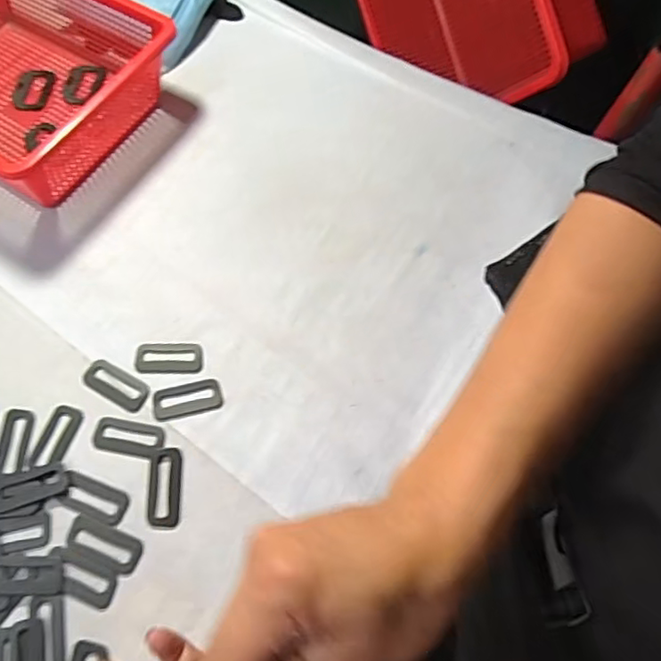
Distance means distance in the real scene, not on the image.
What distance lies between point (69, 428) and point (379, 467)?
0.261m

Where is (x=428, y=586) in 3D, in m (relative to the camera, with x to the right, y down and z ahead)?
(0.033, 0.089, 0.236)

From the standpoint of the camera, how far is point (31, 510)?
47.2 cm

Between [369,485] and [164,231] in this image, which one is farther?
[164,231]

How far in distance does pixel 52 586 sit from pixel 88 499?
65mm

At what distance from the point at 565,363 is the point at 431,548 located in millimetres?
98

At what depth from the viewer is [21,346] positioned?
0.529 metres

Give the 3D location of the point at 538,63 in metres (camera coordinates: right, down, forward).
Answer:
(0.292, -0.385, 0.891)

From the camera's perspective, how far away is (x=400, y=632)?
23.1 cm

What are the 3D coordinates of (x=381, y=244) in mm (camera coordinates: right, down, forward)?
(48, -87, 611)

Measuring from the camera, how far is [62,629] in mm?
447

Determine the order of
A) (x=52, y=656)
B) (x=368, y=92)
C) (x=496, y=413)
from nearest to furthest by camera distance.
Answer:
(x=496, y=413)
(x=52, y=656)
(x=368, y=92)

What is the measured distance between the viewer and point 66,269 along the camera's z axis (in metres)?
0.563

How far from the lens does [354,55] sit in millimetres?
716

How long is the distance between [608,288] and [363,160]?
41.0cm

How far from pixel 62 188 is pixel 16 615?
391 millimetres

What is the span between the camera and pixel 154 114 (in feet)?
2.137

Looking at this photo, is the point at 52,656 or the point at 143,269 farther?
the point at 143,269

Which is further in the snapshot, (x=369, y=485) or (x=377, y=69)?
(x=377, y=69)

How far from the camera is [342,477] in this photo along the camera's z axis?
511mm

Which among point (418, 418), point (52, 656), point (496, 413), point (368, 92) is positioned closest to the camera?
point (496, 413)

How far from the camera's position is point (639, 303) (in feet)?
0.945

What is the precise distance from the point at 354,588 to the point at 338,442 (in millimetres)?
298
